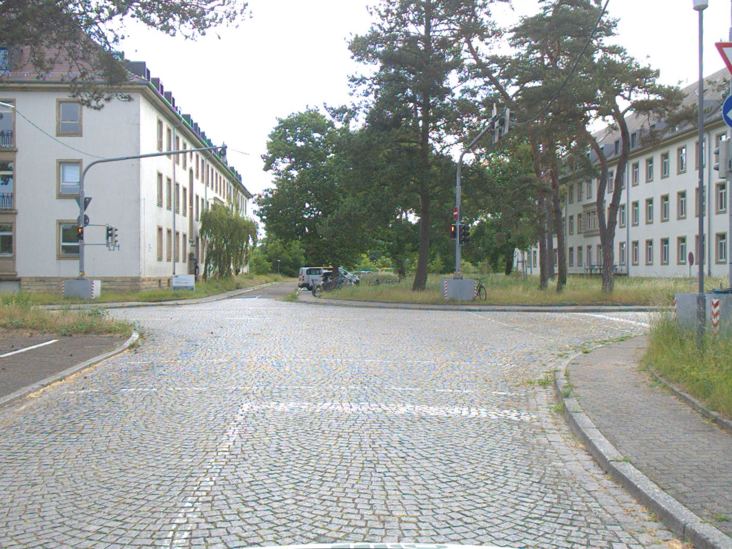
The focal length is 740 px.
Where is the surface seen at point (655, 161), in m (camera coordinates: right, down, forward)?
(25.33, -9.42, 65.07)

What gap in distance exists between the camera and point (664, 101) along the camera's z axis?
31042 mm

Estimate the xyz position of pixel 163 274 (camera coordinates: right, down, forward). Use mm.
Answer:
(-13829, 28, 50127)

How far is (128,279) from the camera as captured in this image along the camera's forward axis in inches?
1727

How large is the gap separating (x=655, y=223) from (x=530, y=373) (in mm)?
58274

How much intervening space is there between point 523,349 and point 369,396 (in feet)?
21.5

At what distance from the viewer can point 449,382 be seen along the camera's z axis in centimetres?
1028

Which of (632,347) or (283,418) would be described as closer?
(283,418)

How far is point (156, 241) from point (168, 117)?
893 centimetres

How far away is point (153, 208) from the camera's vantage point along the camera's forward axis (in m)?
47.1

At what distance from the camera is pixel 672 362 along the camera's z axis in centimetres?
1007

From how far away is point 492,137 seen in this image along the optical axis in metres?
33.5

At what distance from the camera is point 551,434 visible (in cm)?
736

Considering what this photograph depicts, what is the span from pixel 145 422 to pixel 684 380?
650 cm

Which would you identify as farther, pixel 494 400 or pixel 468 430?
pixel 494 400

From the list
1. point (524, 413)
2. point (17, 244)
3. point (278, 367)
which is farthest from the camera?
point (17, 244)

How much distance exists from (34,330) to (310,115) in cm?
4018

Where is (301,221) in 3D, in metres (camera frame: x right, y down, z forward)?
(-4.64, -3.61, 52.94)

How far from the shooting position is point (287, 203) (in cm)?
5332

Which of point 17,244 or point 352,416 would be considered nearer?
point 352,416

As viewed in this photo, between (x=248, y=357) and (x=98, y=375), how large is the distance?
8.63ft

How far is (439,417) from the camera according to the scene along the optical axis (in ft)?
25.6

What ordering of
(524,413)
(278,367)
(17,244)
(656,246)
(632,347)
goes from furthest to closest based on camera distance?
(656,246)
(17,244)
(632,347)
(278,367)
(524,413)
